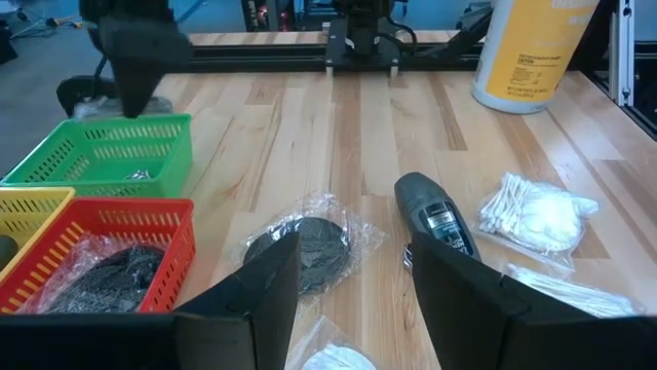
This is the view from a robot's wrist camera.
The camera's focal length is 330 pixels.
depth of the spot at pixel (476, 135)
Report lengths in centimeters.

roughly 42.9 centimeters

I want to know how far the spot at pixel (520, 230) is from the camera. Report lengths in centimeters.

roughly 29.2 centimeters

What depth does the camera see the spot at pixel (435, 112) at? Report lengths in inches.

roughly 18.5 inches

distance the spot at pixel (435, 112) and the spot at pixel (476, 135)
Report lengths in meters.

roughly 0.070 meters

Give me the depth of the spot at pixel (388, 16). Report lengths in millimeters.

roughly 515 millimeters

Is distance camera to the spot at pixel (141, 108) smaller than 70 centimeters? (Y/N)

Y

